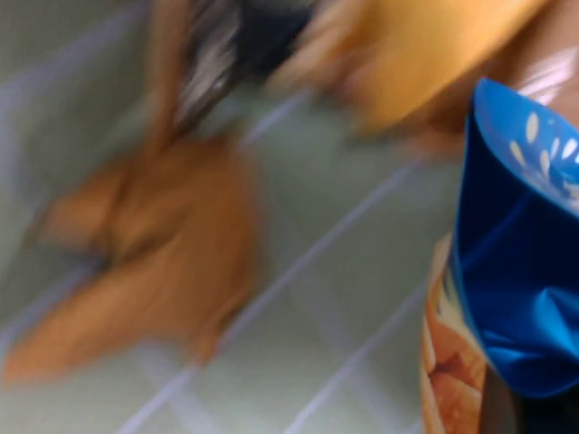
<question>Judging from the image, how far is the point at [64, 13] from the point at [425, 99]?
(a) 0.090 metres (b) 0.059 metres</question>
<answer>a</answer>
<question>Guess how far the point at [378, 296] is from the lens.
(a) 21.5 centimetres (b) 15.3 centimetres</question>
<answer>a</answer>
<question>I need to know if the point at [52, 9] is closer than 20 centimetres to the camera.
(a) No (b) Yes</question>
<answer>b</answer>
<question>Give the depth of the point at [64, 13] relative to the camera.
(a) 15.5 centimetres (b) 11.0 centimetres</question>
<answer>a</answer>
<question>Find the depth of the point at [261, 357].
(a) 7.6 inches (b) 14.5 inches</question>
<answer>a</answer>
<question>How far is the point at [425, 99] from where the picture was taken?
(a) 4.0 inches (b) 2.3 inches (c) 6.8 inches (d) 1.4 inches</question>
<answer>c</answer>
